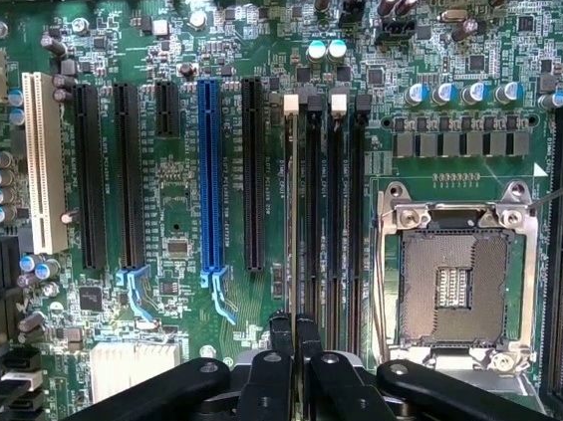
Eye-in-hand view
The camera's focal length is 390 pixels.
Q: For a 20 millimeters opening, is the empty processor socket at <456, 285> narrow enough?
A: No.
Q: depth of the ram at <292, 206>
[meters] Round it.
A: 0.18
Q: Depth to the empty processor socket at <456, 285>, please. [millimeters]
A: 188
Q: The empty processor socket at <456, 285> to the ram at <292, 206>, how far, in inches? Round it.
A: 3
